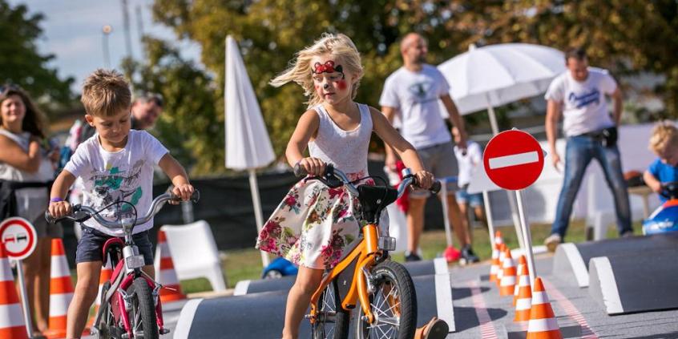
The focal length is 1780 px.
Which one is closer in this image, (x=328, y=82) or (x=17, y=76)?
(x=328, y=82)

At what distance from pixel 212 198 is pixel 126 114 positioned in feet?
89.3

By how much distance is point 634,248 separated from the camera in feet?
44.4

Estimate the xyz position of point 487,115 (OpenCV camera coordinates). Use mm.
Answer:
(3919, -1416, 46968)

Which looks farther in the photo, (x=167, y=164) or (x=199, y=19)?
(x=199, y=19)

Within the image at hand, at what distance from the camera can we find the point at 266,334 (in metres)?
10.7

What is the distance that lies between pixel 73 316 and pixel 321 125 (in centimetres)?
171

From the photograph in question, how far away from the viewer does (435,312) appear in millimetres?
11028

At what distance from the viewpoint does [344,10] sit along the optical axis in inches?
1956

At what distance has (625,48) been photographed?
4204 cm

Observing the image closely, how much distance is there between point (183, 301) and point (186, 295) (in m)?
1.32

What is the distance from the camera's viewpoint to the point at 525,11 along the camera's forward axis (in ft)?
138

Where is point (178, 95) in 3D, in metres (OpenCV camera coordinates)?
(-5.05, -2.32, 55.96)

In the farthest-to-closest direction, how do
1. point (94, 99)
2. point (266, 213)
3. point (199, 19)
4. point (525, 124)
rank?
point (525, 124) > point (199, 19) > point (266, 213) > point (94, 99)

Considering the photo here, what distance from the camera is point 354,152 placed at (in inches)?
375

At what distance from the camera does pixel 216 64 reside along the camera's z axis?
5088 centimetres

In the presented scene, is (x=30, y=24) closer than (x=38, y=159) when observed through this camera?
No

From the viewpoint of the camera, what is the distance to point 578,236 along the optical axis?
1092 inches

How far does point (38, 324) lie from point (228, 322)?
15.0 feet

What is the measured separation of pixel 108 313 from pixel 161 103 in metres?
7.84

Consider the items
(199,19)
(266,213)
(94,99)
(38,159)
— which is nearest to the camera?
(94,99)

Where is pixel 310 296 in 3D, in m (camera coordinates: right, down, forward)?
(-0.15, 0.66, 9.35)

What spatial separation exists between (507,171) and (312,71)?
1.39m
